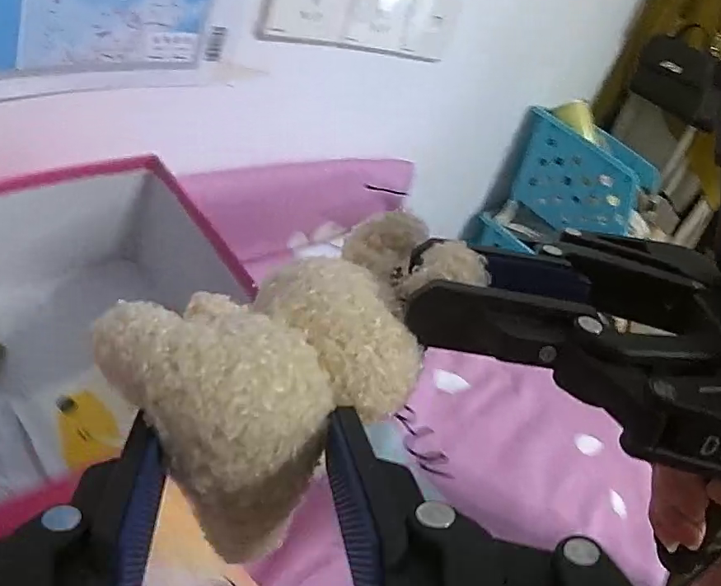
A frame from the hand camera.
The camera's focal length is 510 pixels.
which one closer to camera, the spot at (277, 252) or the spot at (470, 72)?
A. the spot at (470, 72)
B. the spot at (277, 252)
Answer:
B. the spot at (277, 252)
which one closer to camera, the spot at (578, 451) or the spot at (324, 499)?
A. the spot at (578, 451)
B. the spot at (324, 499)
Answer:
B. the spot at (324, 499)
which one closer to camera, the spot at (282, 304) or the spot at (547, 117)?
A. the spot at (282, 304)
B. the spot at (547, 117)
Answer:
A. the spot at (282, 304)
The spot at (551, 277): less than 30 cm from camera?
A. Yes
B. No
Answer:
A. Yes
